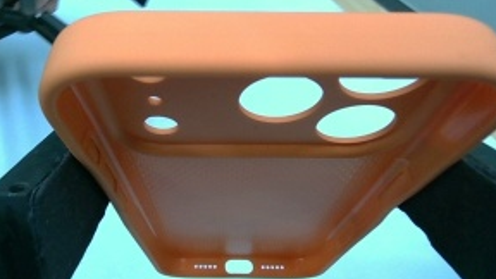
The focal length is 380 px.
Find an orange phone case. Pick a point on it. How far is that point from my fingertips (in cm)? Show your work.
Where the fingertips would meet: at (249, 133), depth ≈ 11.2 cm
Orange phone case: at (278, 138), depth ≈ 7.8 cm
Ahead = object depth - fingertip depth = 7.8 - 11.2 = -3.4 cm
Right of the fingertips ≈ 0.3 cm
Down from the fingertips ≈ -0.1 cm
Total distance = √(ahead² + right² + down²) = √((-3.4)² + 0.3² + (-0.1)²) = 3.4 cm
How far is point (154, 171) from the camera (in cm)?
8.6
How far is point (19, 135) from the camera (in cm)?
37.3
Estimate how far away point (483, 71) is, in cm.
5.0
